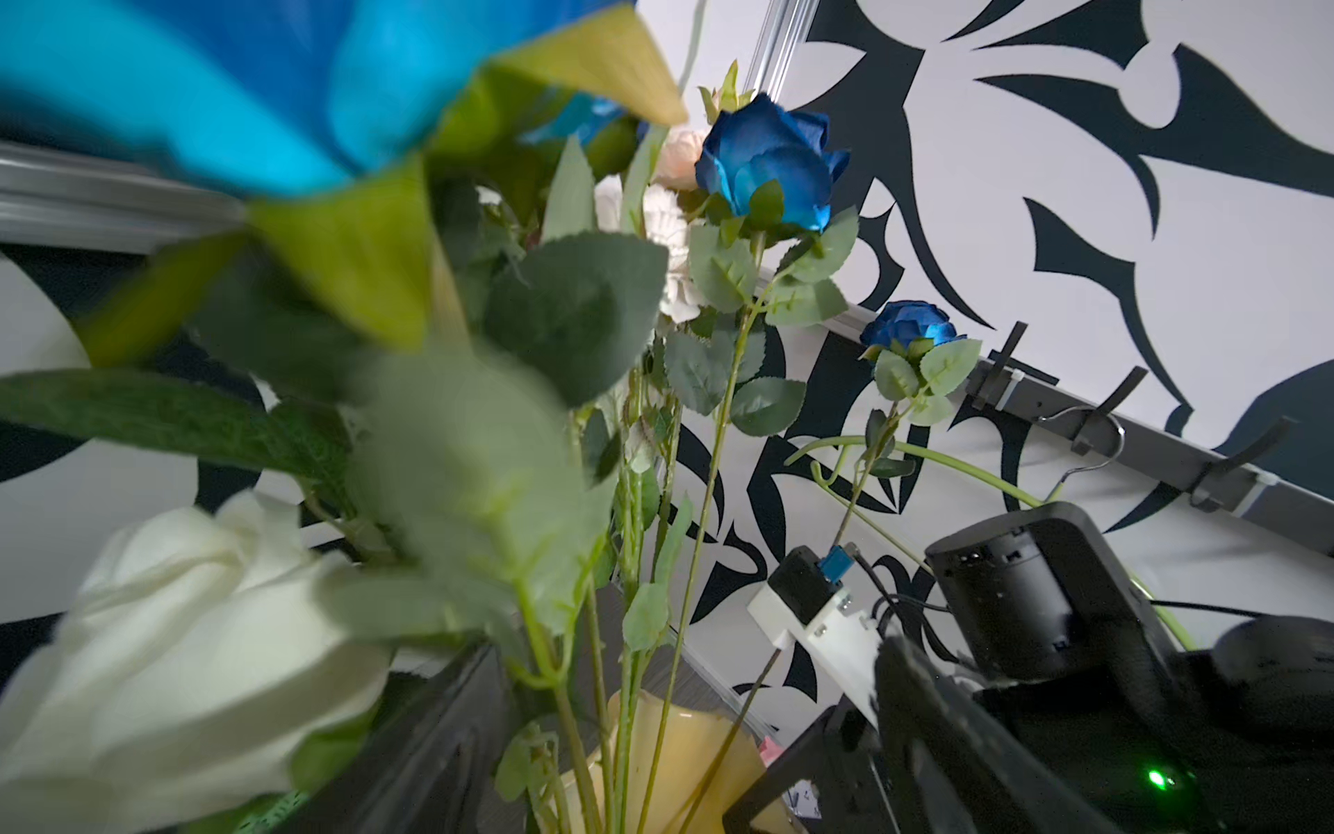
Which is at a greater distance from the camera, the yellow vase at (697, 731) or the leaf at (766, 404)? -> The yellow vase is deeper.
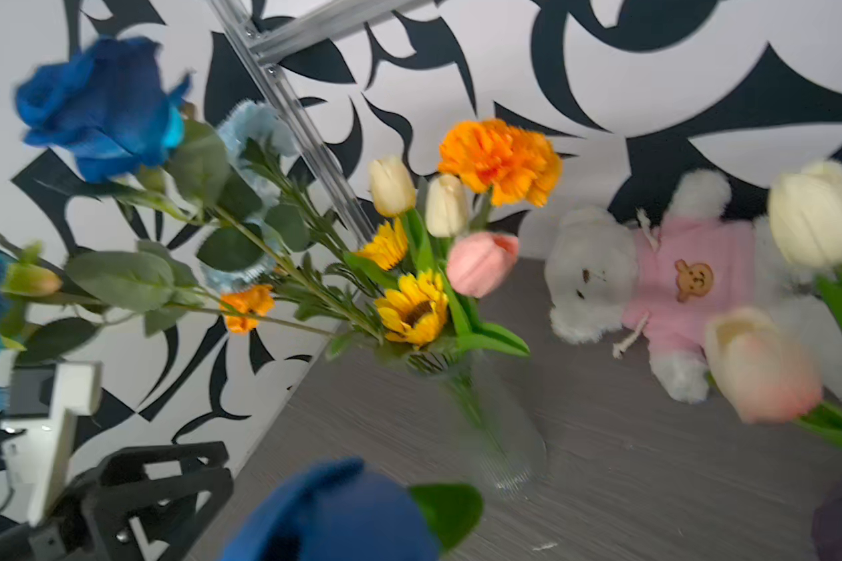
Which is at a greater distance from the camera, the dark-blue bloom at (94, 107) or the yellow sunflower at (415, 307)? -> The yellow sunflower is deeper.
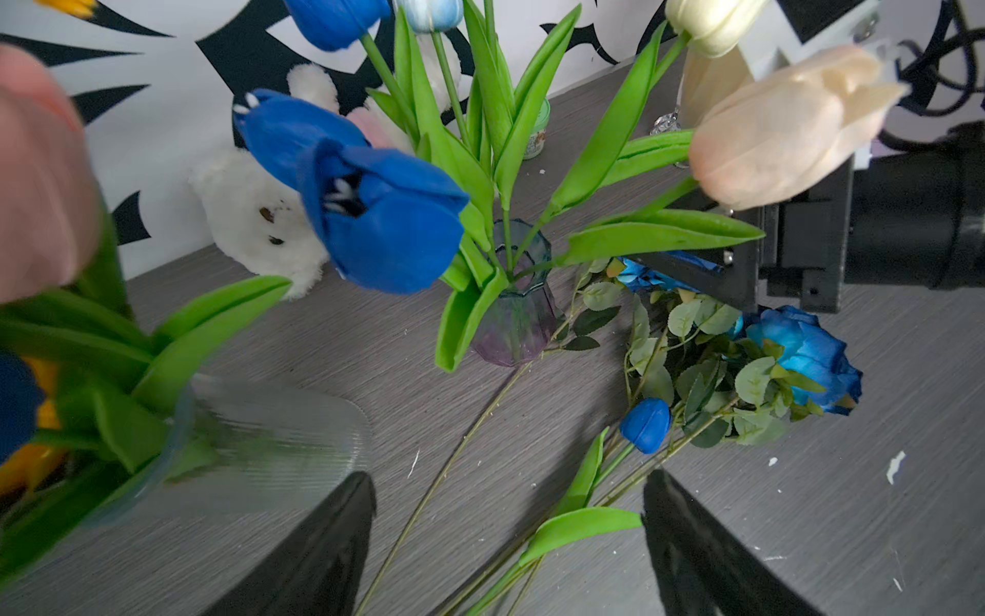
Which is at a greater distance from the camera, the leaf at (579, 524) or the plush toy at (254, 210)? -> The plush toy is deeper.
